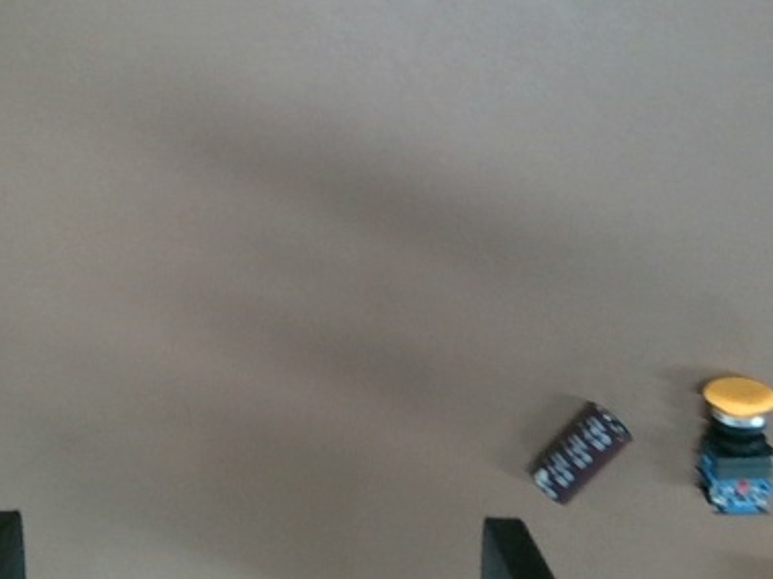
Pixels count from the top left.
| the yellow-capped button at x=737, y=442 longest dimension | 8.4 cm. |
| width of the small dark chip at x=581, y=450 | 3.3 cm. |
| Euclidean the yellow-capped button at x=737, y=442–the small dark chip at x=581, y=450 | 9.1 cm. |
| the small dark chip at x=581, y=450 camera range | 48.8 cm. |
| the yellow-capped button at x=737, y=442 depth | 47.4 cm. |
